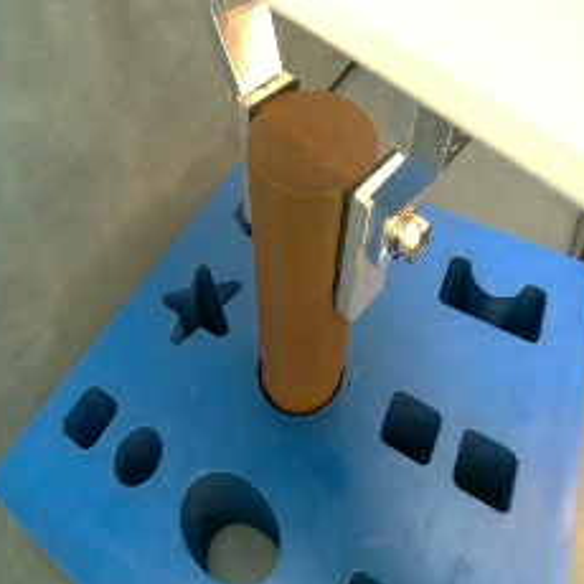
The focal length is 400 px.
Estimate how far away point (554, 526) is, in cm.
15.3
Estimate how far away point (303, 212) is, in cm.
11.7
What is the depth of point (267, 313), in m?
0.157
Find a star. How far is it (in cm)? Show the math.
Location: (201, 305)
Endpoints: (169, 308), (229, 297)
Size in the image = √((229 − 169)² + (308 − 297)²) = 61 px
True size ≈ 3.6 cm
Distance from the camera = focal length × true size ÷ size in the image = 400 × 3.6 ÷ 61 = 23.6 cm
